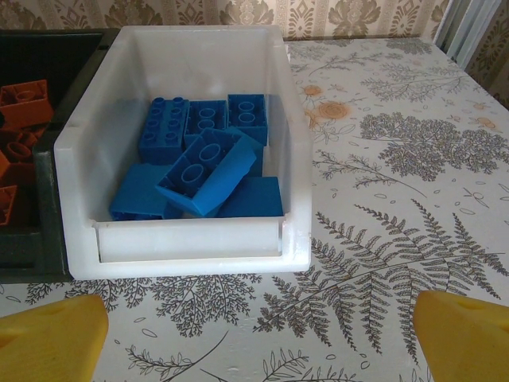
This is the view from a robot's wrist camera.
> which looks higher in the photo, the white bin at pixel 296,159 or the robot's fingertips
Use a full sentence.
The white bin at pixel 296,159 is higher in the photo.
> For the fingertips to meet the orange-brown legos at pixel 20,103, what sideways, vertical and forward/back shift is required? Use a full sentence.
The fingertips will meet the orange-brown legos at pixel 20,103 after a gripper-frame move of 0.172 m left, 0.035 m up and 0.161 m forward.
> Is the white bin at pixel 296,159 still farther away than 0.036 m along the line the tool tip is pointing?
Yes.
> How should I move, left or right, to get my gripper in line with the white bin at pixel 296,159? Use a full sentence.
Measured against the claw, the white bin at pixel 296,159 lies right.
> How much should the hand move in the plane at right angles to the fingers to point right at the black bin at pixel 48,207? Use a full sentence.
The gripper is lined up with the black bin at pixel 48,207 once it moves 0.100 m left and 0.003 m up.
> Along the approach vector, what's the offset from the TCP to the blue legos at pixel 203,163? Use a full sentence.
To be level with the blue legos at pixel 203,163, the gripper must still advance 0.092 m.
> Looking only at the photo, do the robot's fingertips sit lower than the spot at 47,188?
Yes.
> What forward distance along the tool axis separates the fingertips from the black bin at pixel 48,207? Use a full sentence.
For the fingertips to be even with the black bin at pixel 48,207, the arm must advance 0.061 m.
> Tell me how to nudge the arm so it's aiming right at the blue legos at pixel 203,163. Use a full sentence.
In the plane perpendicular to the gripper's axis, the tool must move to align with the blue legos at pixel 203,163 by 0.030 m left and 0.013 m up.
